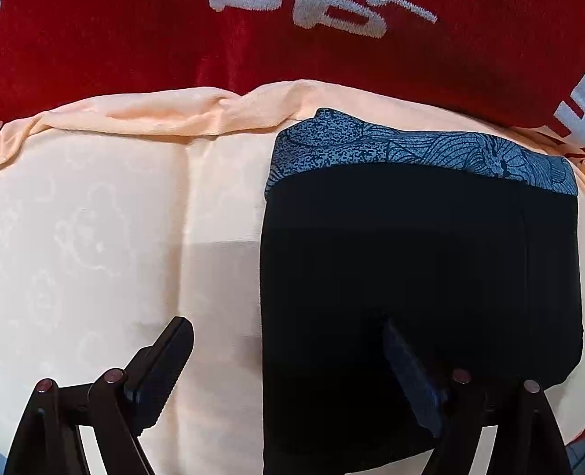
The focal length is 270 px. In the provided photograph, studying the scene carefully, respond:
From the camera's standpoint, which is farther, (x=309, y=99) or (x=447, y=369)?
(x=309, y=99)

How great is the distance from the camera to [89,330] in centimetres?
16.8

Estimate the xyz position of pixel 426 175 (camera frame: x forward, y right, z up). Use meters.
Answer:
(0.132, 0.073, 0.034)

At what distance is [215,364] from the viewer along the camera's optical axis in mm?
186

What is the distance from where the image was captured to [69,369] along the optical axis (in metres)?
0.154

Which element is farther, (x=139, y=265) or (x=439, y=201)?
(x=139, y=265)

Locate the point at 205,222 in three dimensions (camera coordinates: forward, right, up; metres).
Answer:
(0.215, -0.071, 0.013)

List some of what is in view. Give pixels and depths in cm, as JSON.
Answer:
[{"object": "folded pants", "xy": [416, 279], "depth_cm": 11.6}]

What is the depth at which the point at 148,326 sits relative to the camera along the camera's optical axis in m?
0.185

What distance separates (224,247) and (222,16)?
18.4 cm

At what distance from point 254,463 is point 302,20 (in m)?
0.345

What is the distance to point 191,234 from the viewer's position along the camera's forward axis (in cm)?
21.5

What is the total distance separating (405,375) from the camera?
81mm

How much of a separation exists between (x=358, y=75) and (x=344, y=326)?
20.1 centimetres

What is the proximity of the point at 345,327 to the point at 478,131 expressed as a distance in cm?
26.1

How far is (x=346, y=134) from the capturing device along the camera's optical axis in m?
0.145

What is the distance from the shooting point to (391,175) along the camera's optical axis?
0.132 meters

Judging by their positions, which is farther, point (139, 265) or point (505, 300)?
point (139, 265)
